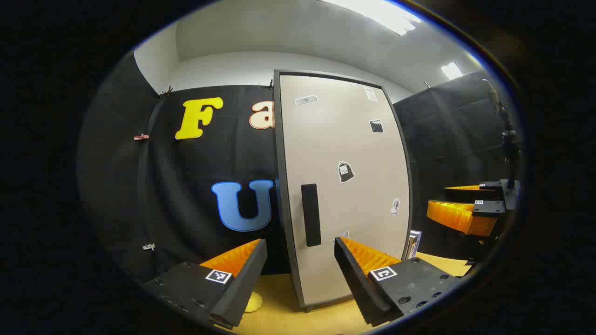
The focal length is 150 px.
(1) Along the viewing direction, how far away is the spot at pixel (x=294, y=256)? (in inches) Digits only.
Solution: 11.2
(2) How much distance separates the camera from the spot at pixel (x=337, y=111)? (in inches) Digits only.
Solution: 13.8
(3) Tell me whether the spot at pixel (x=362, y=236) is closer to the camera than the spot at pixel (x=390, y=117). True or false?
Solution: true
(4) Can you tell if the cabinet door at (x=344, y=186) is more than 5.9 inches away from the camera? True or false?
Solution: true
(5) How far back from the lens is the spot at pixel (x=422, y=157)? (in inches) Digits only.
Solution: 36.8
(6) Can you estimate how far the cabinet door at (x=344, y=186) is from the spot at pixel (x=390, y=117)? (in inches) Digits only.
Solution: 11.8
(7) camera to the spot at pixel (x=301, y=263) longer than camera to the spot at pixel (x=260, y=124)? True or false?
Solution: false
(8) Compute the norm of the vector from the spot at pixel (x=337, y=111) to the spot at pixel (x=301, y=263). (in inches) Digits only.
Solution: 17.2
